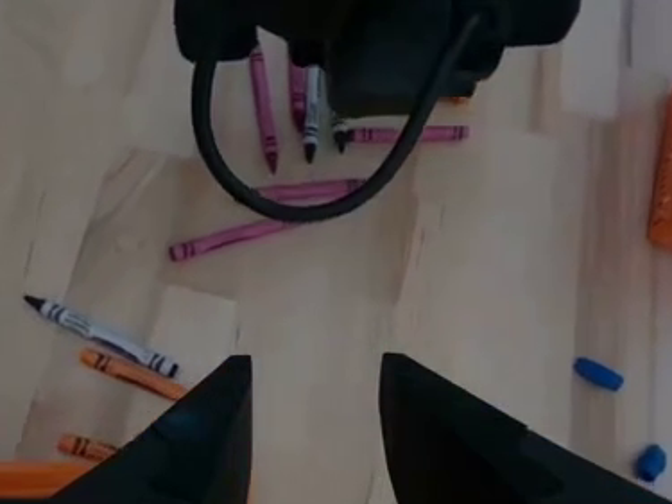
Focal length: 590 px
The answer for where the grey-white crayon at (61,314) is vertically in the image relative to the magenta crayon at (269,140) is down.
In the frame, the magenta crayon at (269,140) relative to the grey-white crayon at (61,314) is on the right.
